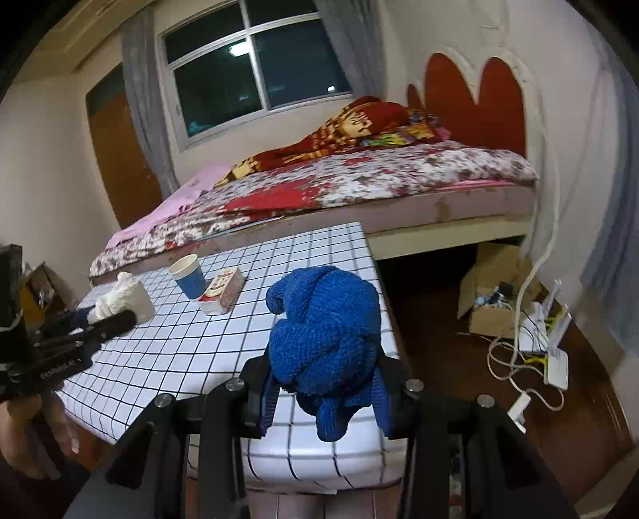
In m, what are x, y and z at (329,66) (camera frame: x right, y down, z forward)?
(0.063, -1.776, 1.520)

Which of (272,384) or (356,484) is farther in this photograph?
(356,484)

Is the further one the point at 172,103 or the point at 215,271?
the point at 172,103

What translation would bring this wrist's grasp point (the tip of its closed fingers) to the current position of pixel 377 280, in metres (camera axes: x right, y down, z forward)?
(0.089, -0.028, 0.265)

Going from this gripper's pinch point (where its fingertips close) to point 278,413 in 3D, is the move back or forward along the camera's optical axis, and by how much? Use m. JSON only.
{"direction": "forward", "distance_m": 0.108}

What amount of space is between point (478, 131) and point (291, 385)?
1.261 meters

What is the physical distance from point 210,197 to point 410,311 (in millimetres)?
1021

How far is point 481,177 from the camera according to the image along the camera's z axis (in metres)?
0.617

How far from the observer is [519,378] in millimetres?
526

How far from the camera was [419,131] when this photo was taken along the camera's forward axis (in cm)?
114.1

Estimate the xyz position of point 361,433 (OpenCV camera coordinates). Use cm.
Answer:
(3.8, 15.2, 19.9)

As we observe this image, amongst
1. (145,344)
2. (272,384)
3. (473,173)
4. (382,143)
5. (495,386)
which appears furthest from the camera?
(382,143)

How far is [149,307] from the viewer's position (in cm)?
17.7

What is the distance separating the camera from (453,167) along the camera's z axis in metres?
0.622

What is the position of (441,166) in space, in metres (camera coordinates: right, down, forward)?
(0.366, -0.333, 0.630)

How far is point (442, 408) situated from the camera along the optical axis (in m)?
0.062

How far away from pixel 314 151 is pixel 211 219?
0.907 meters

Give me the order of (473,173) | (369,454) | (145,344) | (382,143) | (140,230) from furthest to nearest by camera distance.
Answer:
(382,143) → (140,230) → (473,173) → (145,344) → (369,454)

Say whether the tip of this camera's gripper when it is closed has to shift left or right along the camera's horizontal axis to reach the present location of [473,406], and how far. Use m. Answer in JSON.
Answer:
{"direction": "right", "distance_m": 0.051}

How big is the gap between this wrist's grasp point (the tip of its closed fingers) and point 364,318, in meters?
0.044

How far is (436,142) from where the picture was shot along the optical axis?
1116 mm

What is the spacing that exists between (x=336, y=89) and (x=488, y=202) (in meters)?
1.733

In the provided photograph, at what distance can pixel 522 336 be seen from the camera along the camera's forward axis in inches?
24.12

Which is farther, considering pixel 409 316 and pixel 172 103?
pixel 172 103

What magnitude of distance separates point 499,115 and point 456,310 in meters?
0.833

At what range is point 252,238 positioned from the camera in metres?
0.696

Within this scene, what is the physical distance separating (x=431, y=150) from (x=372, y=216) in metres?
0.601
